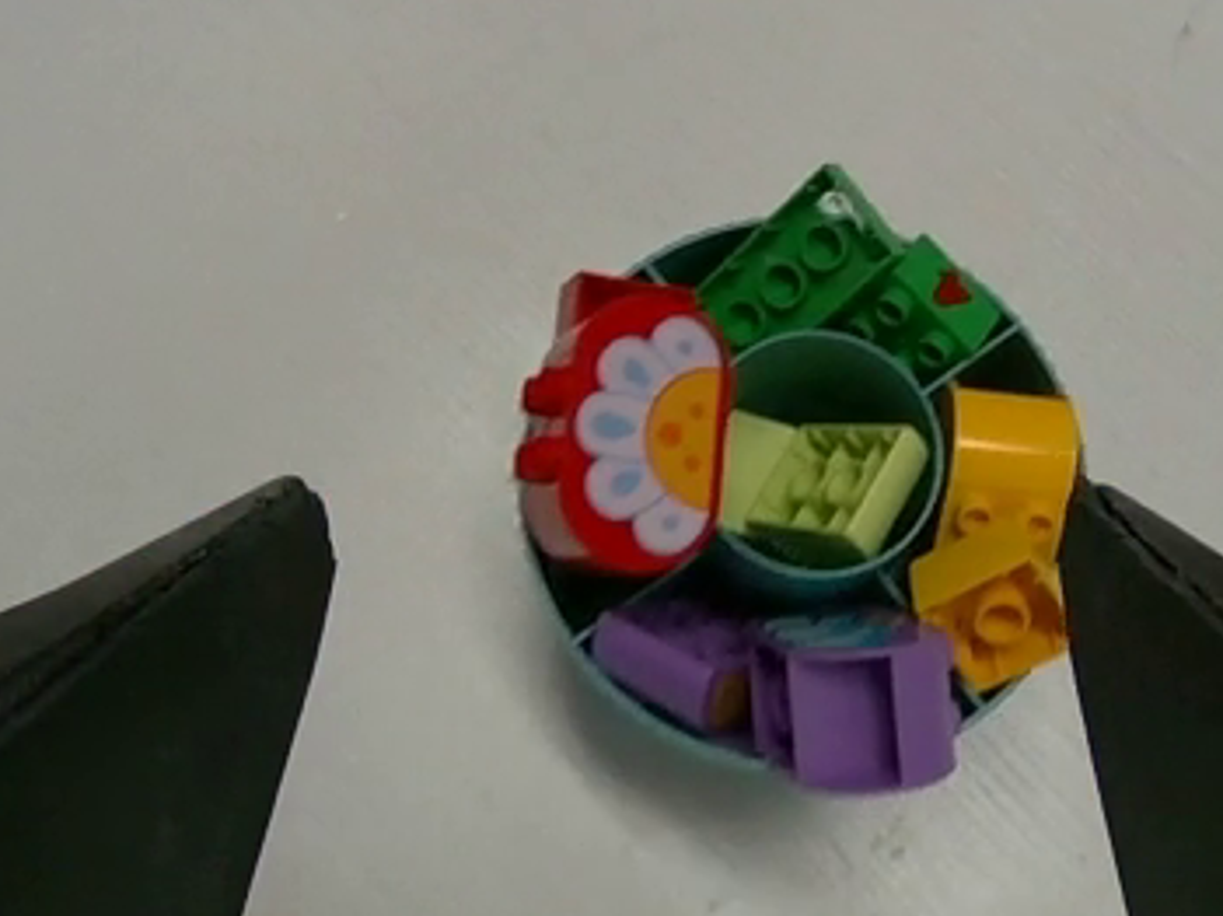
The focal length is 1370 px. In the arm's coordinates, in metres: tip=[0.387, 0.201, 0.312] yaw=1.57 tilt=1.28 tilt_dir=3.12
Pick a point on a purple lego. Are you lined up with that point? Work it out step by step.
Purple lego: pixel (864, 721)
Where the gripper would land if lowered vertically: (664, 738)
Gap right in the picture ≈ 0.044 m
Gap up in the picture ≈ 0.001 m
Picture right, in the arm's axes = (cos(yaw), sin(yaw)) = (cos(1.57), sin(1.57)) = (0.001, 1.000)
Picture up, in the arm's axes = (-sin(yaw), cos(yaw)) = (-1.000, 0.001)
Move = gap right × picture right + gap up × picture up = 0.044 × (0.001, 1.000) + 0.001 × (-1.000, 0.001) = (-0.001, 0.044) m
New position = tip + move = (0.387, 0.201) + (-0.001, 0.044) = (0.386, 0.245) m
Distance to move = √((-0.001)² + 0.044²) = 0.044 m
Lined up (within 0.02 m)? 0.044 ≥ 0.02, so no
